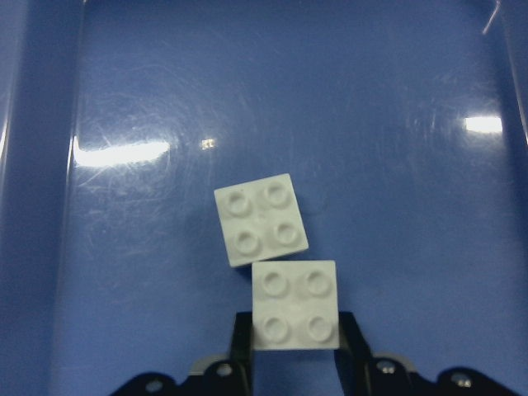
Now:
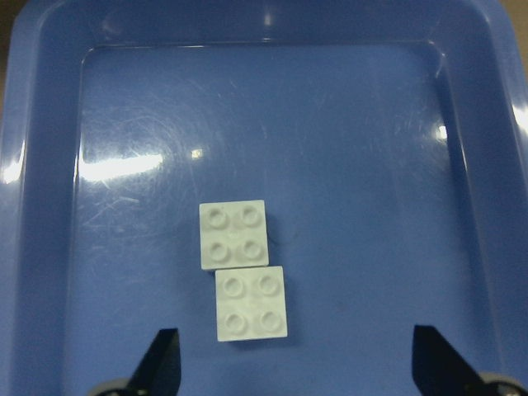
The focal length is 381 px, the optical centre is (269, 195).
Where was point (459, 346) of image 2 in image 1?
[516, 340]
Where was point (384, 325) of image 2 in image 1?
[427, 312]
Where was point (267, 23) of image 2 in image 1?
out of view
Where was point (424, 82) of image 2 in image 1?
[476, 35]
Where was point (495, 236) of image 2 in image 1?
out of view
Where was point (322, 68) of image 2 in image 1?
[359, 16]
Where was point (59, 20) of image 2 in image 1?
out of view
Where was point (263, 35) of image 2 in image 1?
out of view
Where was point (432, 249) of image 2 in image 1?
[485, 226]
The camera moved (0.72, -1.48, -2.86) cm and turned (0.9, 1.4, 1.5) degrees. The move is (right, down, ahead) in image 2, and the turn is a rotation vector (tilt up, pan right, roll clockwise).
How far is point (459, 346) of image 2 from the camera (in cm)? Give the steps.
Match in image 1: (516, 340)
Lens distortion: small
Without the rotation = (516, 340) rotated by (-0.9, -1.4, -1.5) degrees = (508, 338)
Parallax in x = 508 − 459 = 49 px
Pixels from centre = 508 − 269 = 239 px
Depth = (focal length × move right − pixels from centre × move ahead) ÷ parallax = (381 × 0.72 − 239 × (-2.86)) ÷ 49 = (274.32 − (-683.54)) ÷ 49 = 957.86 ÷ 49 = 19.5 cm
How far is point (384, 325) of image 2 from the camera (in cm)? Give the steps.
Match in image 1: (427, 312)
Lens distortion: small
Without the rotation = (427, 312) rotated by (-0.9, -1.4, -1.5) degrees = (420, 313)
Parallax in x = 420 − 384 = 36 px
Pixels from centre = 420 − 269 = 151 px
Depth = (focal length × move right − pixels from centre × move ahead) ÷ parallax = (381 × 0.72 − 151 × (-2.86)) ÷ 36 = (274.32 − (-431.86)) ÷ 36 = 706.18 ÷ 36 = 19.6 cm
